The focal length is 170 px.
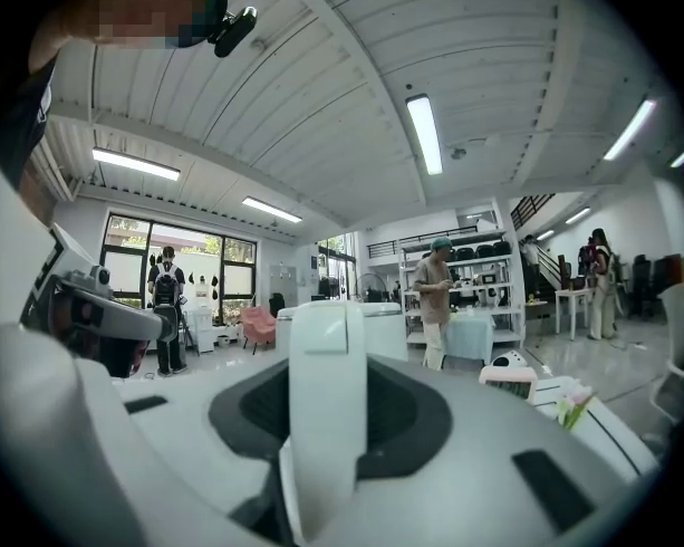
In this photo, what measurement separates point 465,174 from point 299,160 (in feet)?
8.663

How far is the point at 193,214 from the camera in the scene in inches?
102.48

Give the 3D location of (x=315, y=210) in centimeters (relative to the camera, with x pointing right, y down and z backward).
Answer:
(-51.5, -122.3, -311.1)

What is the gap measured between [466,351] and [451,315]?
1.524 ft

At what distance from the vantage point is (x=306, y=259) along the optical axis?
17.113ft

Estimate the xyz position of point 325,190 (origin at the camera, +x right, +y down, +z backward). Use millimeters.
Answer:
(-285, -1447, -2732)

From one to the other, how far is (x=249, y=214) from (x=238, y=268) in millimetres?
1414

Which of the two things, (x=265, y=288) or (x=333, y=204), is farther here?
(x=265, y=288)

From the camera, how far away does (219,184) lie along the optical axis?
7.019 feet

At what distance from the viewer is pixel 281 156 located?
6.102 feet

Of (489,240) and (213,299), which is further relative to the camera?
(213,299)

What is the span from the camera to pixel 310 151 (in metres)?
1.829

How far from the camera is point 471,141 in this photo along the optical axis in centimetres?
152.4

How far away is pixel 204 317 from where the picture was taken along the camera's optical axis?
8.359 ft

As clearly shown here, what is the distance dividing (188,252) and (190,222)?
64.5 cm

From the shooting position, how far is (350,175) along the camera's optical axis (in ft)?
7.799

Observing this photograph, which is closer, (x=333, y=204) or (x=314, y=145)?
(x=314, y=145)

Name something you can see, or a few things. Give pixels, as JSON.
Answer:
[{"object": "handle", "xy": [325, 434]}]
